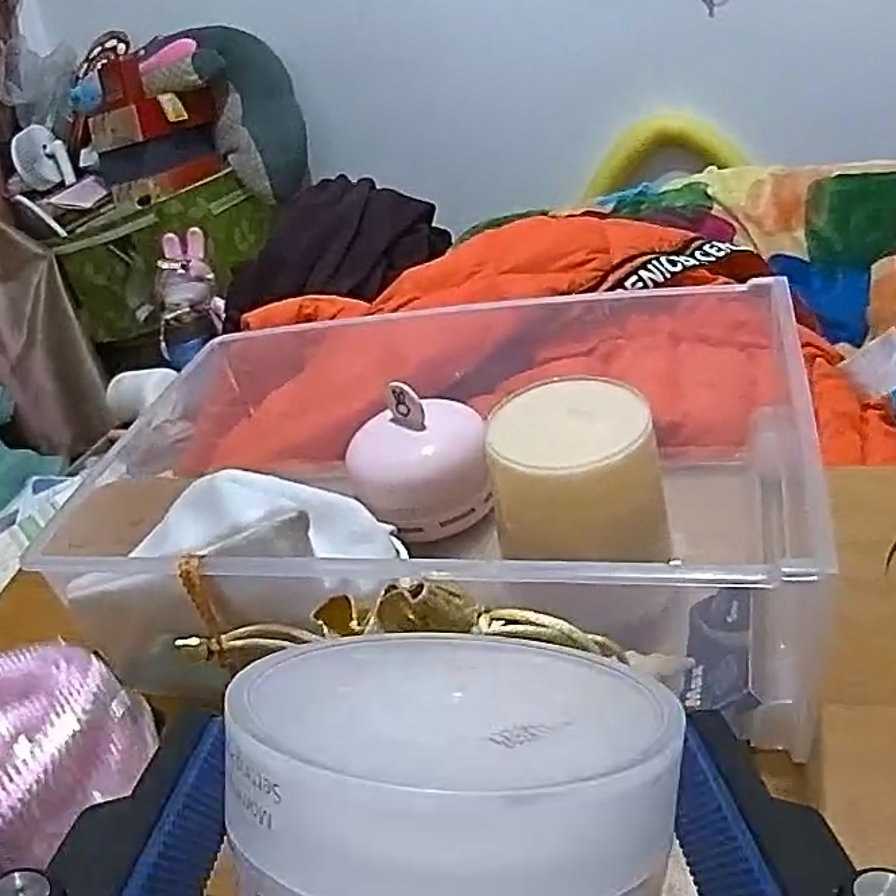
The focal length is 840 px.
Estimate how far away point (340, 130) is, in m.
1.870
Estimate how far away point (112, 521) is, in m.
0.306
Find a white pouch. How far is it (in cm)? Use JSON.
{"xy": [257, 522], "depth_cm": 23.9}
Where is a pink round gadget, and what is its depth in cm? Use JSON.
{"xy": [418, 468], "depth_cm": 31.6}
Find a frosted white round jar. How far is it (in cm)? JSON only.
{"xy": [452, 826], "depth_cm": 8.4}
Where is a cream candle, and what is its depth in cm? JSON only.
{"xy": [574, 468], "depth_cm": 23.8}
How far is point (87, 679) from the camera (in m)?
0.149
